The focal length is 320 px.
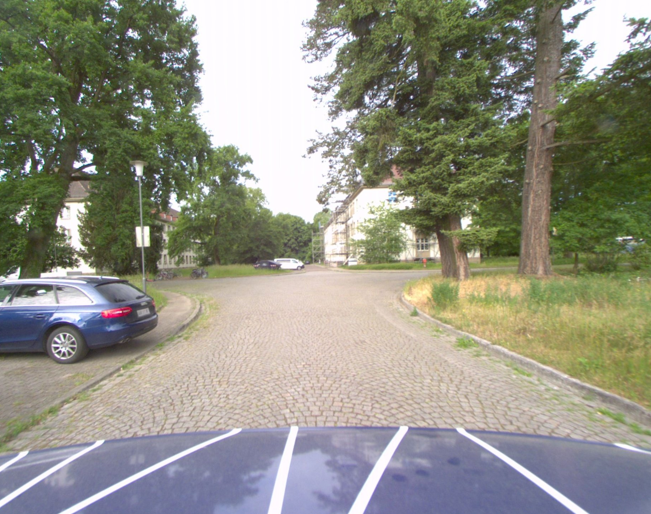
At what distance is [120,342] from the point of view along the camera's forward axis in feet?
17.0

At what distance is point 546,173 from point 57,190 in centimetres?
2307

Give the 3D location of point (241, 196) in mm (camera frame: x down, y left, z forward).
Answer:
(-10553, 14946, 55898)

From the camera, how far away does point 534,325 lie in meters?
6.50

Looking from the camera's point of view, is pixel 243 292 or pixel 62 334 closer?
pixel 62 334

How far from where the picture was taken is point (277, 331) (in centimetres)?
770

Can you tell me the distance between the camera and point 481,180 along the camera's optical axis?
37.3 feet

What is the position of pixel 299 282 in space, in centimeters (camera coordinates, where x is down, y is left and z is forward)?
(187, 203, 2390)

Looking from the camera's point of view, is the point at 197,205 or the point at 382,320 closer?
the point at 382,320

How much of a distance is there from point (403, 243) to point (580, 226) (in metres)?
28.8

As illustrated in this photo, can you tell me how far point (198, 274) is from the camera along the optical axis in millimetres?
33409

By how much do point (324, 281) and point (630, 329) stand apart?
1855 cm

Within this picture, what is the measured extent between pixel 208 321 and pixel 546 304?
29.6 ft

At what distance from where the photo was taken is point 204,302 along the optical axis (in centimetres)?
1381

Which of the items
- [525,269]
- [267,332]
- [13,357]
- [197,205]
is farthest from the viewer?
[197,205]

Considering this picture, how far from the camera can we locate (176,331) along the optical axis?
7.85 m

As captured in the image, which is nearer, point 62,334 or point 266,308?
point 62,334

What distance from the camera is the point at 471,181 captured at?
12.5 metres

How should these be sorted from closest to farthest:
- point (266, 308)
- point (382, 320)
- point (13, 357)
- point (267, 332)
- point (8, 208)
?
point (13, 357) < point (267, 332) < point (382, 320) < point (266, 308) < point (8, 208)

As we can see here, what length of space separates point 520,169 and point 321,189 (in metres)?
9.44

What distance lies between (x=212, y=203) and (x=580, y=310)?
50.8 metres

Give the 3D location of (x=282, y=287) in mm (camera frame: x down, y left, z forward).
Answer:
(1857, 2724, 19582)

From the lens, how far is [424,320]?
868 cm
